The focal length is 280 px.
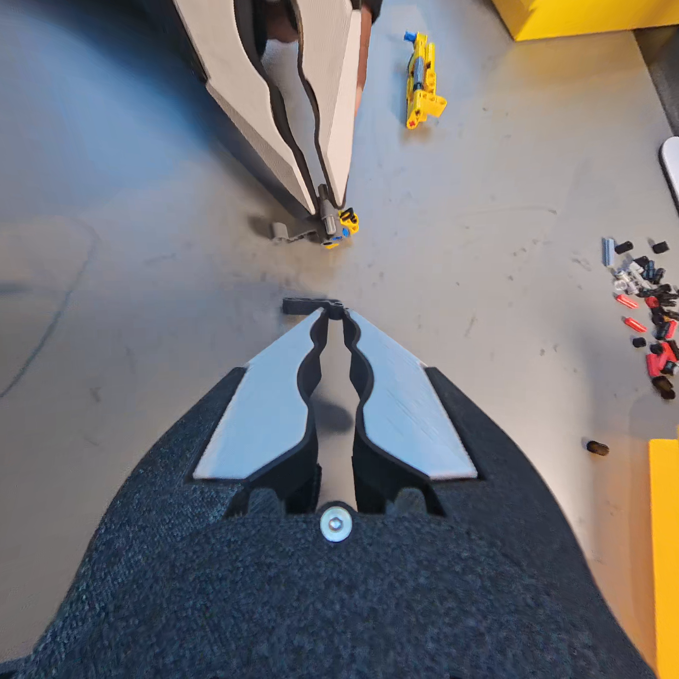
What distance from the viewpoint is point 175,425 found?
0.075 metres

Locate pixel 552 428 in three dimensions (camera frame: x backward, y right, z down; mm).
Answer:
(-180, 135, 56)

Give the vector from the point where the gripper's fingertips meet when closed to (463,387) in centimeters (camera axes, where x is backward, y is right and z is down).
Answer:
(-1.9, 7.5, 4.3)

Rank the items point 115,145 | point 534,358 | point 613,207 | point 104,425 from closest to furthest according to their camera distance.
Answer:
1. point 104,425
2. point 115,145
3. point 534,358
4. point 613,207

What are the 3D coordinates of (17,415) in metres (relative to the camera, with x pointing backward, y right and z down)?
(-0.122, -0.138, 0.033)

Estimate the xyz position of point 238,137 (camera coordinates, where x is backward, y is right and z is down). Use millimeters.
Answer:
(-174, -62, -123)

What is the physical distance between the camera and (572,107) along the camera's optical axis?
0.826 feet

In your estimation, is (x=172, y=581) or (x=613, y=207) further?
(x=613, y=207)

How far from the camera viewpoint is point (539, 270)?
20.5 cm

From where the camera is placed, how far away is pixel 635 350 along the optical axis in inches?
8.21

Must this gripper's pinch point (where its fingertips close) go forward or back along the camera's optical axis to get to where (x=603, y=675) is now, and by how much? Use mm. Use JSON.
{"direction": "back", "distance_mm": 116}

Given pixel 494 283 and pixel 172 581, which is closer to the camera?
pixel 172 581

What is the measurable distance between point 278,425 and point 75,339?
124 mm

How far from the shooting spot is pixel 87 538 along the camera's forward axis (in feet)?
0.390

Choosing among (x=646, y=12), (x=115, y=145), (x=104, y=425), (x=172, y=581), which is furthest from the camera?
(x=646, y=12)

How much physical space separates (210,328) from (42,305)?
2.92 inches

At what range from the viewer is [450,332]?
178 mm

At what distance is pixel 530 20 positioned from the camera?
0.773 ft

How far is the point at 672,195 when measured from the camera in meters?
0.256

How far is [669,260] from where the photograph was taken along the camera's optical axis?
23.7cm

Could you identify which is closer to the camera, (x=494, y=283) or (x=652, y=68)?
(x=494, y=283)

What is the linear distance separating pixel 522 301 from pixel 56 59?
315mm

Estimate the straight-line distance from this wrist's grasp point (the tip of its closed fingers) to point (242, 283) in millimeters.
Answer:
56

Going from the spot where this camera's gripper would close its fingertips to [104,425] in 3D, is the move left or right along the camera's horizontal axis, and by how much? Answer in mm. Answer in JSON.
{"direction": "left", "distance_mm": 106}

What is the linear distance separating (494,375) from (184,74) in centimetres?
26.7

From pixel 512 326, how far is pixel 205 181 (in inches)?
8.30

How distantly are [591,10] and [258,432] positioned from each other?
1.420 ft
